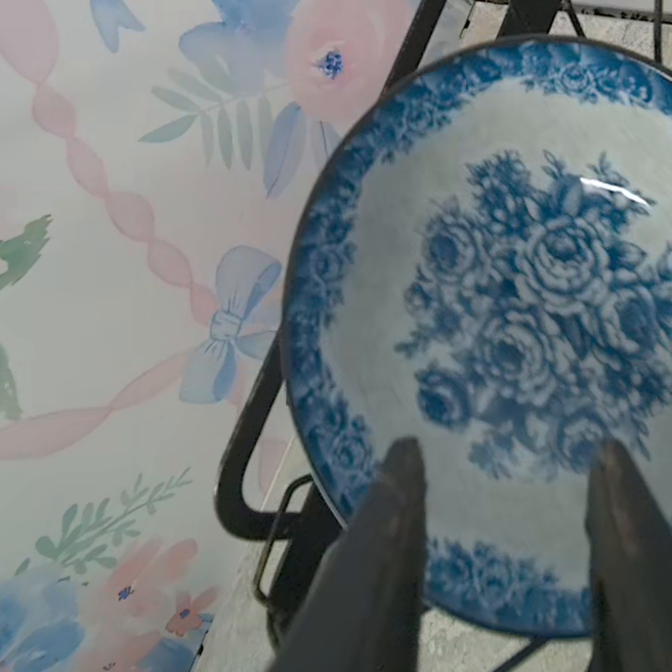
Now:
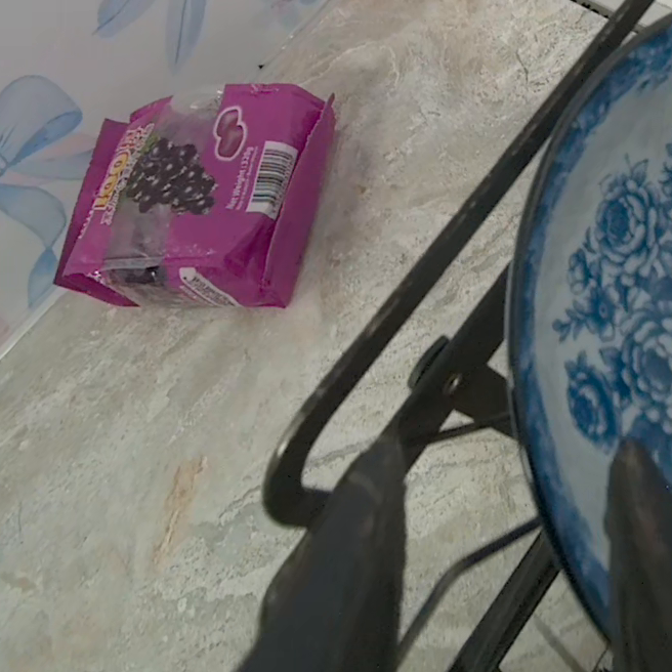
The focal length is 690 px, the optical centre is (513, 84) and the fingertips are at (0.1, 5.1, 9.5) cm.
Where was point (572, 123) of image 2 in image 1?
[312, 212]
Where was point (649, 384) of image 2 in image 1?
[502, 368]
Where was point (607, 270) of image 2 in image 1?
[447, 290]
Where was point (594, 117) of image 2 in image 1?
[339, 199]
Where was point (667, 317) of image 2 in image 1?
[510, 310]
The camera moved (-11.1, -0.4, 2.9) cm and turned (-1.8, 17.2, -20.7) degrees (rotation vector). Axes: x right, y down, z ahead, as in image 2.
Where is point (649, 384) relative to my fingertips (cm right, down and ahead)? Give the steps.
In image 1: (502, 368)
Lens distortion: small
Corrected for the turn = (502, 368) rotated by (1.8, -17.2, 20.7) degrees = (188, 301)
Shift in x = 188 - 649 = -461 px
Pixels from centre = 188 - 513 = -325 px
Depth = (focal length · move right - pixels from centre · move ahead) / shift = (690 · (-11.1) - (-325) · 2.9) / (-461) = (-7659 - (-942.5)) / (-461) = -6716.5 / (-461) = 14.6 cm
Right of the camera ≈ 2.9 cm
Down from the camera ≈ 5.9 cm
Offset = (right, down, depth) - fingertips = (2.9, 5.9, 14.6) - (0.1, 5.1, 9.5) = (2.8, 0.8, 5.1) cm
Between the fingers? no
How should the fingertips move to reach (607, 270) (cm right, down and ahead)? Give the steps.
In image 1: (447, 290)
Lens distortion: small
Corrected for the turn = (447, 290) rotated by (1.8, -17.2, 20.7) degrees = (157, 206)
Shift in x = 157 - 607 = -450 px
Pixels from centre = 157 - 513 = -356 px
Depth = (focal length · move right - pixels from centre · move ahead) / shift = (690 · (-11.1) - (-356) · 2.9) / (-450) = (-7659 - (-1032.4)) / (-450) = -6626.6 / (-450) = 14.7 cm
Right of the camera ≈ 2.0 cm
Down from the camera ≈ 3.7 cm
Offset = (right, down, depth) - fingertips = (2.0, 3.7, 14.7) - (0.1, 5.1, 9.5) = (1.9, -1.4, 5.2) cm
Between the fingers? no
